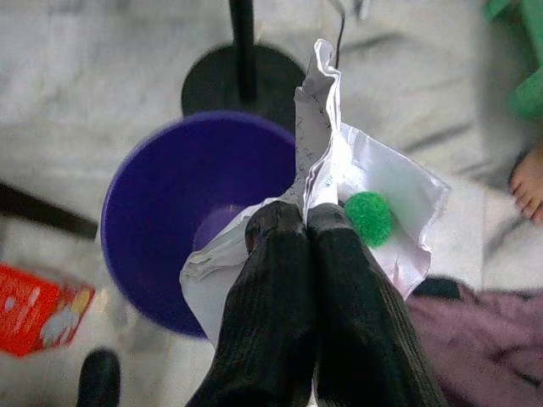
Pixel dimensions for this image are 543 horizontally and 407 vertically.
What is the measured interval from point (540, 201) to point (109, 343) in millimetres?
890

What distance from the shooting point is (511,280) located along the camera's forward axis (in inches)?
27.14

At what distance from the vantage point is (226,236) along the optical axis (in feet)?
0.382

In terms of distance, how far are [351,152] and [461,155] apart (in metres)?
0.753

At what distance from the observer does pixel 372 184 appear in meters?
0.122

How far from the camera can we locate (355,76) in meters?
0.793

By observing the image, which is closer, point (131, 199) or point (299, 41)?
point (131, 199)

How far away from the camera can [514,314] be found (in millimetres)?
639

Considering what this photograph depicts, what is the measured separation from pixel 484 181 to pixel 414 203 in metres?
0.757

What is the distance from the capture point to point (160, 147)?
429 millimetres

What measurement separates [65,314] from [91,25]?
656 millimetres

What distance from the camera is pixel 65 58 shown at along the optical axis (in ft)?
2.582

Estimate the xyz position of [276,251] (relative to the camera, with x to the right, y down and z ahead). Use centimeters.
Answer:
(0.1, 1.0, 6.6)

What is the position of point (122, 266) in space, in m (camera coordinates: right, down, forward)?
(-0.165, 0.073, 0.384)

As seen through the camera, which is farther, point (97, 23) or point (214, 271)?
point (97, 23)

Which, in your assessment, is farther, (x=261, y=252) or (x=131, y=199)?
(x=131, y=199)

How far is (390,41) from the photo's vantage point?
0.827 m
